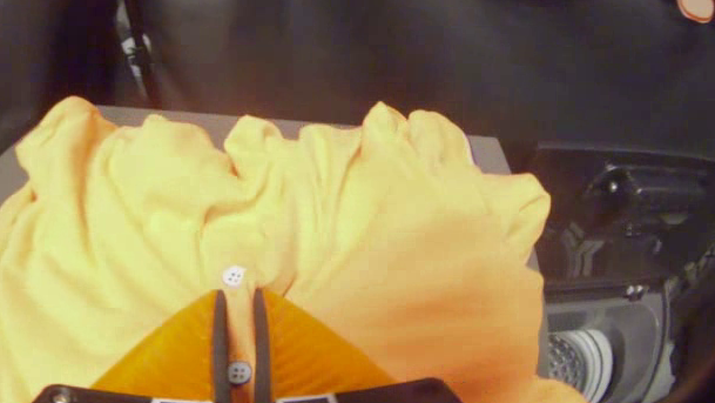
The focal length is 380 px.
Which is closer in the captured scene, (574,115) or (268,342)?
(268,342)

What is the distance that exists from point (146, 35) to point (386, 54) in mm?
315

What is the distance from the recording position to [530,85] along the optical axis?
466mm

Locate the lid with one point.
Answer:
(631, 200)

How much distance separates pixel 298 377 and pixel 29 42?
14.37 inches

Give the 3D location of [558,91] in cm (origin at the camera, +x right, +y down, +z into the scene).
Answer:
(29.1, -15.3, 46.3)

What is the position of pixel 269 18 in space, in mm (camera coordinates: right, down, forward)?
(-99, -260, 418)

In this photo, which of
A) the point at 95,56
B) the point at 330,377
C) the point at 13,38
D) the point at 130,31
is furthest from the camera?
the point at 130,31

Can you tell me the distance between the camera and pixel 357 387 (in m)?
0.092

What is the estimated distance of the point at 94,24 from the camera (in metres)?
0.288

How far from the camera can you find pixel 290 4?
16.36 inches

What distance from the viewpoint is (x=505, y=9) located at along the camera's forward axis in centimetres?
38.8

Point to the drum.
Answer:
(584, 364)

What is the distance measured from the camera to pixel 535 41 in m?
0.413

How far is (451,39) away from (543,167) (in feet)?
0.937

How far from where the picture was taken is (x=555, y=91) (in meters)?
0.464

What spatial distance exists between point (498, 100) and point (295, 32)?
29.7 cm

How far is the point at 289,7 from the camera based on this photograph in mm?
419

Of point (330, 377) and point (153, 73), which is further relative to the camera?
point (153, 73)
